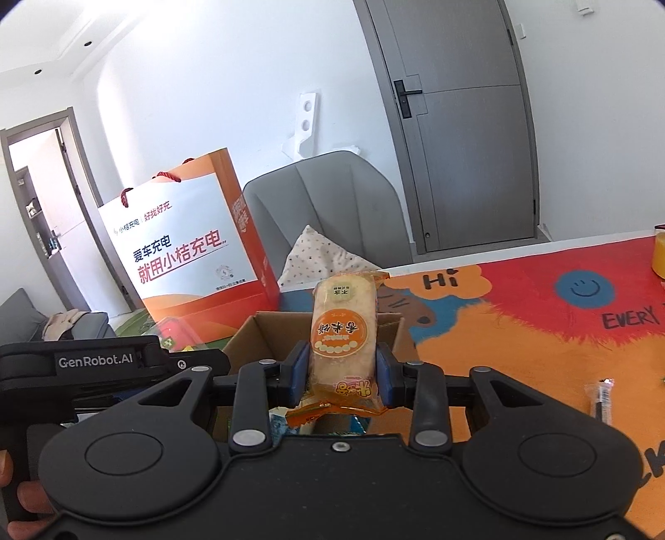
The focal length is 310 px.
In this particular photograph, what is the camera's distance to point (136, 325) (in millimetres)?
2241

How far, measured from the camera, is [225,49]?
1484 millimetres

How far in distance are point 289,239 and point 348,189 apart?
0.234 metres

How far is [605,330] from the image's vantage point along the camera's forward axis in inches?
10.18

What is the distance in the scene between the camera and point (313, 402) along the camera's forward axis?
121mm

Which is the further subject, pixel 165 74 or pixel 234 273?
pixel 165 74

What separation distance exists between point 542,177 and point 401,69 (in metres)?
1.048

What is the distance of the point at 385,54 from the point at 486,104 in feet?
2.119

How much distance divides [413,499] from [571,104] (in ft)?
5.121

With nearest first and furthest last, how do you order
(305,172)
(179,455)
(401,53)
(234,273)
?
(179,455)
(234,273)
(305,172)
(401,53)

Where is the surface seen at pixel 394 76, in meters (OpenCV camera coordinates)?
(0.299, -1.124, 1.487)

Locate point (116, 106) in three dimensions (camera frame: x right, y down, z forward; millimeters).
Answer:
(-1802, -1346, 1714)

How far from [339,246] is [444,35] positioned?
1439 mm

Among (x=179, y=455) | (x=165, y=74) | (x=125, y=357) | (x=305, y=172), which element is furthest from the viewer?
(x=165, y=74)

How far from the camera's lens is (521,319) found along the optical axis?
33.0 centimetres

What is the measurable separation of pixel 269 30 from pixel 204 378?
2.046 m

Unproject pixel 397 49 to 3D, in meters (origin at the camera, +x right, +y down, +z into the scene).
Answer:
(0.314, -1.269, 1.398)

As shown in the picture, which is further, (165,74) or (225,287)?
(165,74)

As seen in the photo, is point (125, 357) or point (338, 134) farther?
point (338, 134)

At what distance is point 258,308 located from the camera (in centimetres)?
45.2

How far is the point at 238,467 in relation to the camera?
4.7 centimetres

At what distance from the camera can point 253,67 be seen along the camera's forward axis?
154.8 centimetres

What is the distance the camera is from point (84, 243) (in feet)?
7.111
